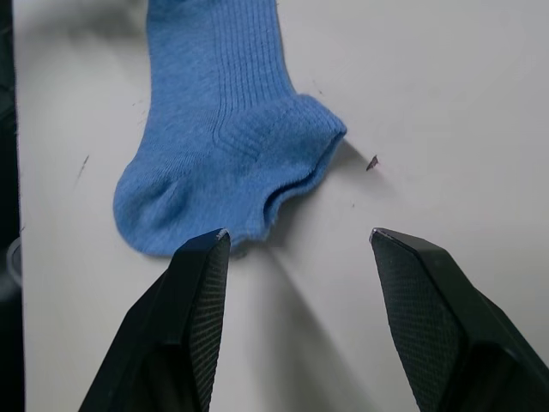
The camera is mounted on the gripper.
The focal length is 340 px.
the spot at pixel (131, 195) depth:
14.3 cm
the spot at pixel (143, 99) to the spot at pixel (382, 204) straight line:
14.4 cm
estimated depth of the spot at pixel (382, 204):
11.8 cm
